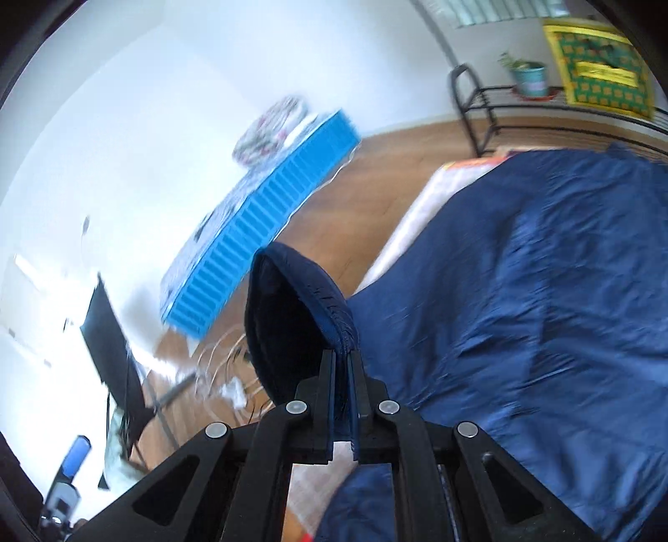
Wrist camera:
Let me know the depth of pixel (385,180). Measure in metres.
1.036 metres, roughly.
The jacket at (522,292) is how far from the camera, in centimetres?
That's 17.2 centimetres.
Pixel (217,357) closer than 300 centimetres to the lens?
Yes.
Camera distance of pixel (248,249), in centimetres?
Approximately 146.2 centimetres.
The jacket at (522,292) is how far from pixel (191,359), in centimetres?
Somewhere around 153.0 centimetres.
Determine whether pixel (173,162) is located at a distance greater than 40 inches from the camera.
Yes.
